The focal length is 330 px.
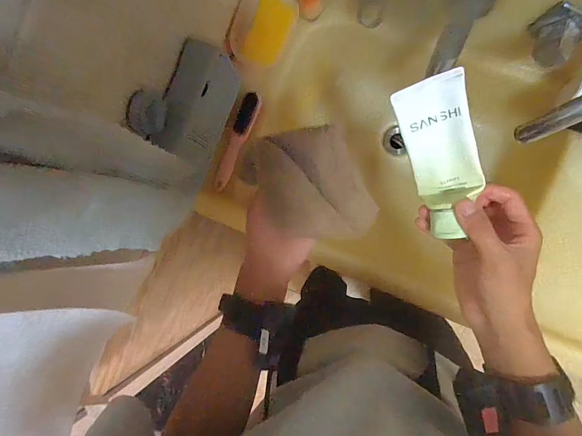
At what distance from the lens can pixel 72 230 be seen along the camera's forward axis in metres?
0.280

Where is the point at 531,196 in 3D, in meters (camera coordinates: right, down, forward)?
(0.413, -0.037, 0.576)

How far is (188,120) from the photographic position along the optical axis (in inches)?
19.99

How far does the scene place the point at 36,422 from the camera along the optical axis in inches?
13.02

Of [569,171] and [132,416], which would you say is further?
[569,171]

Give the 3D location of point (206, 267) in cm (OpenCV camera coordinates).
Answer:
(-22.4, 13.3, 88.5)

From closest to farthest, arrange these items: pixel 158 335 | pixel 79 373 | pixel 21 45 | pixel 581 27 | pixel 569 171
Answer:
pixel 21 45, pixel 79 373, pixel 581 27, pixel 569 171, pixel 158 335

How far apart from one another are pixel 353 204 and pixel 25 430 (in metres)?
0.397

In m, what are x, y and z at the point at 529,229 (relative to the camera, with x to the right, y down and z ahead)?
(0.216, 0.011, 0.302)

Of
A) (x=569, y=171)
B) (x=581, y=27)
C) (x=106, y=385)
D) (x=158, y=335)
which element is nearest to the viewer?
(x=581, y=27)

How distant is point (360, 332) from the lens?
1.625ft

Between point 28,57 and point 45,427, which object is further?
point 45,427

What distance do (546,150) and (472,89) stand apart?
0.521 feet

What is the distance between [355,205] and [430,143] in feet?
0.331

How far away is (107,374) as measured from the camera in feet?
2.026

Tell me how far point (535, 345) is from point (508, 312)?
40 mm

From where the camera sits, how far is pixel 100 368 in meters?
0.588

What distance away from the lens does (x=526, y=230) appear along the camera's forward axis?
30.3 centimetres

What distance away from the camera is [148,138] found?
1.468ft

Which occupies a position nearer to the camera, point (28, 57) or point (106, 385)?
point (28, 57)

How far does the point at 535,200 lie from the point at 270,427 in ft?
1.841

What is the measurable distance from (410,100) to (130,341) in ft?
2.164

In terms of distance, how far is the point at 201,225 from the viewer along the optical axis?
0.761m
